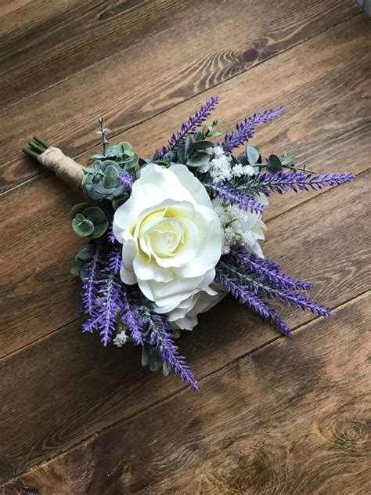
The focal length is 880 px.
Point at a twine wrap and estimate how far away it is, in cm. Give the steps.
Pixel: (63, 167)
Edges: (44, 152), (81, 182)
Apparent span = √((81 - 44)² + (182 - 152)²) = 48 px
Real span ≈ 4.9 cm
Distance = focal length × real span / apparent span = 880 × 4.9 / 48 = 89.8 cm
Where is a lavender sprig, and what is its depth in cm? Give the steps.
Pixel: (294, 182)
Edges: (238, 188), (354, 178)
Apparent span = √((354 - 238)² + (188 - 178)²) = 116 px
Real span ≈ 10.5 cm
Distance = focal length × real span / apparent span = 880 × 10.5 / 116 = 79.7 cm
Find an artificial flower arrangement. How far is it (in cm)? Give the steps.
Pixel: (178, 233)
Edges: (80, 304), (291, 156)
Apparent span = √((291 - 80)² + (304 - 156)²) = 258 px
Real span ≈ 23.7 cm
Distance = focal length × real span / apparent span = 880 × 23.7 / 258 = 80.8 cm
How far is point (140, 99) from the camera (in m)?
0.95
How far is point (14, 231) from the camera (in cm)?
93.5
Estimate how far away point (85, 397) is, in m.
0.91
